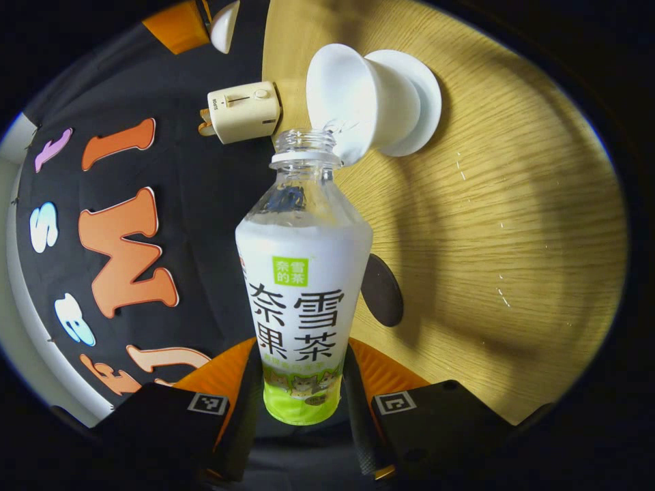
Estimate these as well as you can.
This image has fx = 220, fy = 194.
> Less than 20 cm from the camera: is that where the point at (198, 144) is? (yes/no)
No
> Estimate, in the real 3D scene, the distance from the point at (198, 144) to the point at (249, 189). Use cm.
22.4 cm
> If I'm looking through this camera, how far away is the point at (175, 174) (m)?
0.470 m
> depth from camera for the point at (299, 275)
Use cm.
7.2 cm
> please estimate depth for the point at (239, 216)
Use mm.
529 mm
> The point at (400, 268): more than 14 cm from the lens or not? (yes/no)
Yes
